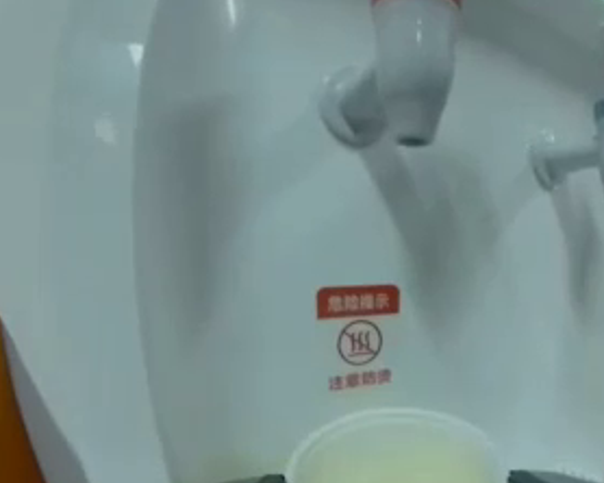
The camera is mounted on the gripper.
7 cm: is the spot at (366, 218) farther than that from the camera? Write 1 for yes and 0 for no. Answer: 1
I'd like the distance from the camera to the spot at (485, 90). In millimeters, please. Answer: 142 mm.
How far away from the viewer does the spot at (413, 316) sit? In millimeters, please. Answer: 134 mm.
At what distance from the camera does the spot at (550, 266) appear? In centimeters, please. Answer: 14.9 cm.
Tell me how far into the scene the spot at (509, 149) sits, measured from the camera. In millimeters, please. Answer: 144 mm.
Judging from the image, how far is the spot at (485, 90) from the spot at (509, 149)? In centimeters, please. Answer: 3.2 cm.
